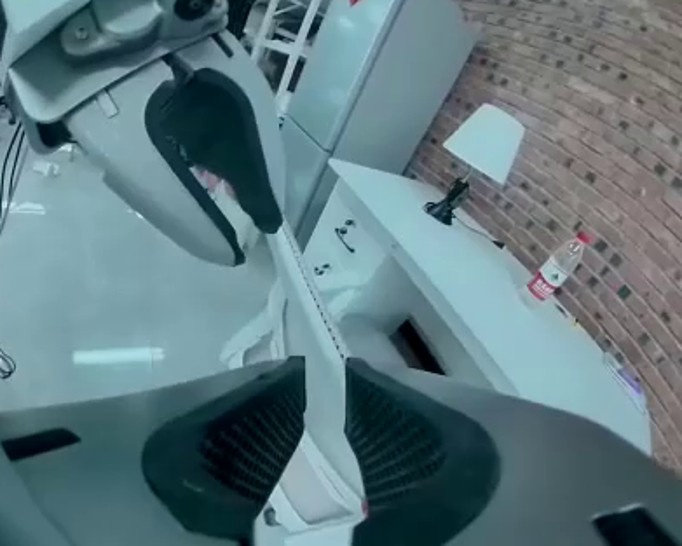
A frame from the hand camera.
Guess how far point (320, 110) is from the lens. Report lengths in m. 1.018 m.
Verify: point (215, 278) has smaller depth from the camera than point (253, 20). Yes.
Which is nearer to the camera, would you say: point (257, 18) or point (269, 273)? Point (269, 273).
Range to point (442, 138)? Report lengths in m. 1.187 m.
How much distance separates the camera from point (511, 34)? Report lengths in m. 0.787 m.
